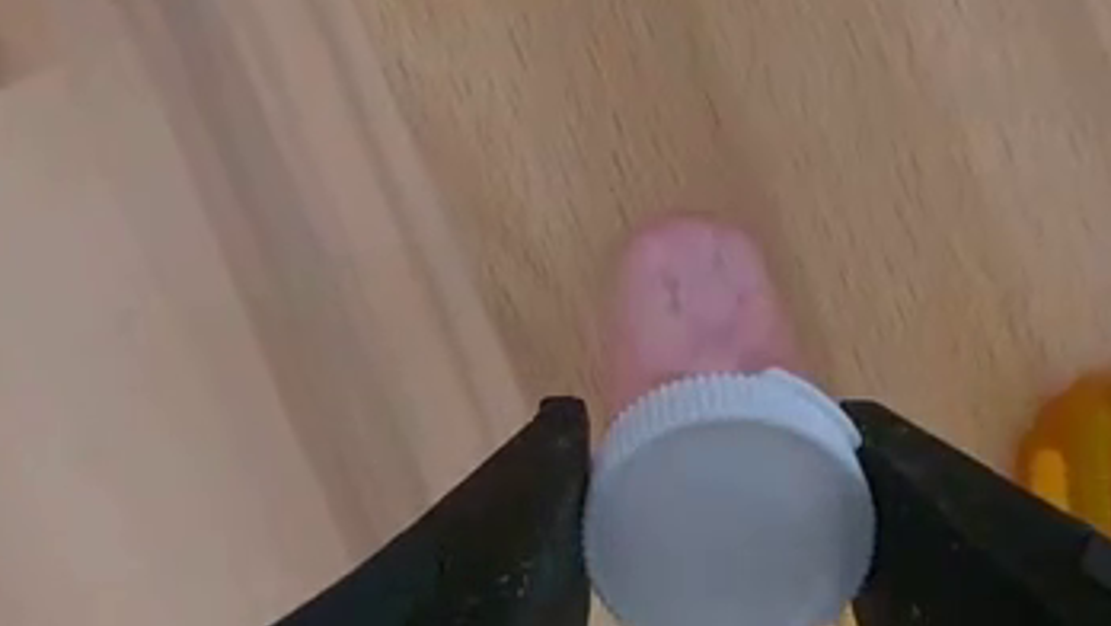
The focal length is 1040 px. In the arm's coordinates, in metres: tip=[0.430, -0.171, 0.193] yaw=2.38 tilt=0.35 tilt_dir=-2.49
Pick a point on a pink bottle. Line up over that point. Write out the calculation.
Pink bottle: at (684, 298)
Spot straight below the gripper: (729, 435)
Error right in the image ≈ -0.001 m
Error up in the image ≈ 0.013 m
Image right, in the arm's axes = (cos(yaw), sin(yaw)) = (cos(2.38), sin(2.38)) = (-0.724, 0.690)
Image up, in the arm's axes = (-sin(yaw), cos(yaw)) = (-0.690, -0.724)
Move = error right · image right + error up · image up = -0.001 · (-0.724, 0.690) + 0.013 · (-0.690, -0.724) = (-0.008, -0.010) m
Target = tip + move = (0.430, -0.171) + (-0.008, -0.010) = (0.422, -0.181) m
Length of the move = √((-0.008)² + (-0.010)²) = 0.013 m
Already lined up (within 0.02 m)? 0.013 < 0.02, so yes
